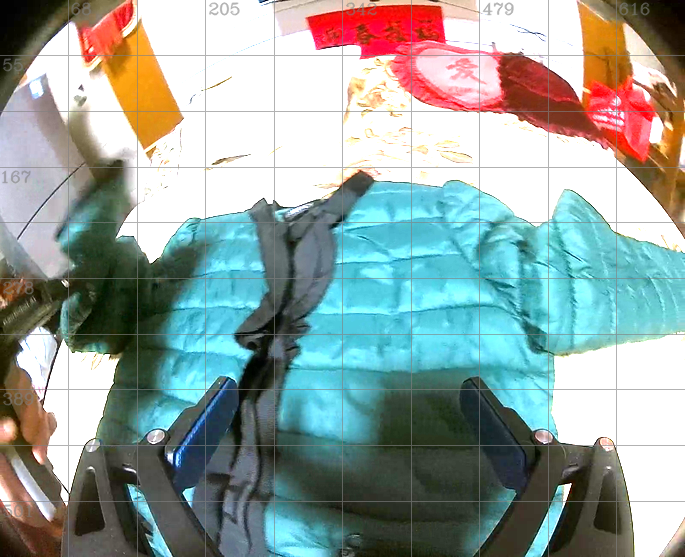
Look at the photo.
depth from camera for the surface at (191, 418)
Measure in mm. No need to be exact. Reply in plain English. Its depth is about 74 millimeters.
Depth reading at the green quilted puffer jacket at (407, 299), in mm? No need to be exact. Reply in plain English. Estimated at 207 millimeters.
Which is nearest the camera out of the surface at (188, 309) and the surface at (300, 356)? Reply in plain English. Pretty sure it's the surface at (300, 356).
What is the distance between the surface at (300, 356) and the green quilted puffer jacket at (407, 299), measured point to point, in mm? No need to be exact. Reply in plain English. The distance is about 94 millimeters.
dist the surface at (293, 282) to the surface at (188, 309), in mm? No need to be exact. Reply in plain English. Around 130 millimeters.
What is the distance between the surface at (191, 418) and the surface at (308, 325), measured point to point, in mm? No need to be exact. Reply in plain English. Close to 140 millimeters.
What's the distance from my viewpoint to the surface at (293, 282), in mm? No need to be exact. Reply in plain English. Maybe 232 millimeters.
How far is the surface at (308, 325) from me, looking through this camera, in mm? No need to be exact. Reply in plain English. The depth is 209 millimeters.
